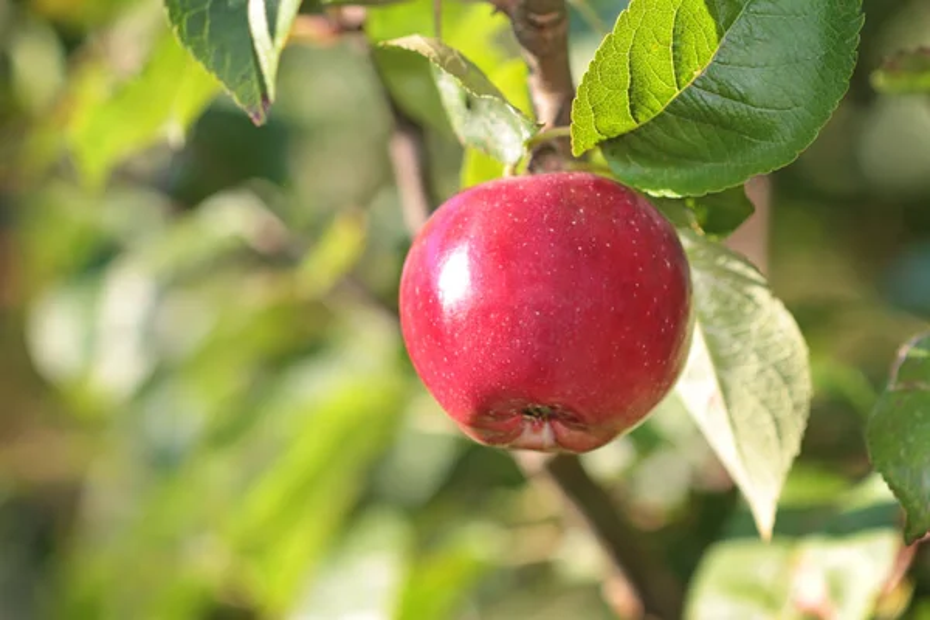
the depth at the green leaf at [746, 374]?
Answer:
Somewhere near 51.0 cm.
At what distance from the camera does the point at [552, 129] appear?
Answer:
Approximately 48.2 cm.
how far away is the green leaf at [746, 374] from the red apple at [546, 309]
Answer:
8.7 cm or so.
